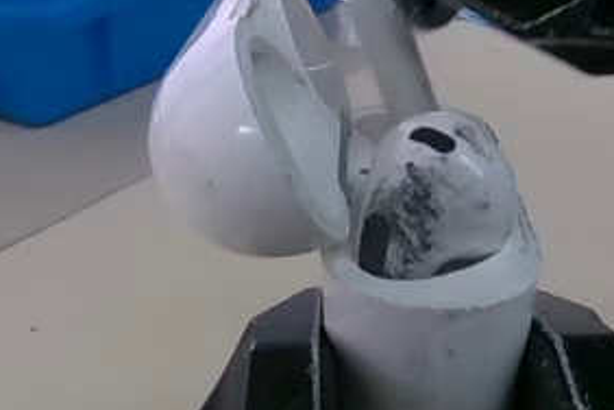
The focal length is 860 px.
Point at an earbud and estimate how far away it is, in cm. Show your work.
Pixel: (438, 212)
Endpoints: (437, 112), (437, 275)
Span in the image = 275 - 112 = 163 px
True span: about 1.4 cm
Distance from the camera = focal length * true span / span in the image = 860 * 1.4 / 163 = 7.4 cm
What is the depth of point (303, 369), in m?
0.073
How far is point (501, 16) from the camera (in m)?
0.082
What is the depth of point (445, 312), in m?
0.070
